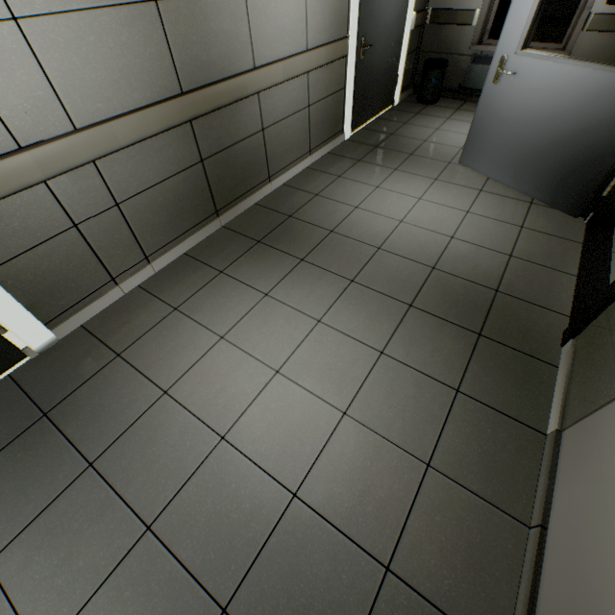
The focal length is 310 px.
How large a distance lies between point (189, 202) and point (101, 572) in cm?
249

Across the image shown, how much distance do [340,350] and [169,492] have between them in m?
1.25

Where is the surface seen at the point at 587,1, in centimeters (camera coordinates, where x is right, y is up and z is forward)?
(363, 396, 398)

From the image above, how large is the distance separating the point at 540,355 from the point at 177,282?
8.98 ft

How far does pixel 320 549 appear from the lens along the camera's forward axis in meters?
1.40

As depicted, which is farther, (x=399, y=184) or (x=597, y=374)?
(x=399, y=184)

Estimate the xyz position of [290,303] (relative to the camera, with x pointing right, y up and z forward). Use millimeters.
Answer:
(-131, 34, 2389)

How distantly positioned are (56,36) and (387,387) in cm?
264

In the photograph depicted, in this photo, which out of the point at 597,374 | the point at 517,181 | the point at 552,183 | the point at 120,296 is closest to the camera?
the point at 597,374

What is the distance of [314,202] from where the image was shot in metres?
3.35

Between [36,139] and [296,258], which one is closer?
[36,139]

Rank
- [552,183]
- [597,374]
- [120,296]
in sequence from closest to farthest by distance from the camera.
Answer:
[597,374]
[120,296]
[552,183]

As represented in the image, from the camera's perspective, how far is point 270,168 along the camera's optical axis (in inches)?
133

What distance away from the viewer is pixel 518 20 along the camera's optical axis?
107 inches

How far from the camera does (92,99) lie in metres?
1.83

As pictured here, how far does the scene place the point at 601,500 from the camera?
1.11 m

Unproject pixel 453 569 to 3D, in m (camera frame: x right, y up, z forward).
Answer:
(0.63, -1.14, 1.34)

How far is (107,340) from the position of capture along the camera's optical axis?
221 cm

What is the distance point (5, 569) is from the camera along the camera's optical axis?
139 centimetres

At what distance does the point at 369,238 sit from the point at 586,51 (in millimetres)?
4594

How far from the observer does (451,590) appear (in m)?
1.29

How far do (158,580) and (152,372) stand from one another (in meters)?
1.09

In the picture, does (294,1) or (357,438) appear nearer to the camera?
(357,438)
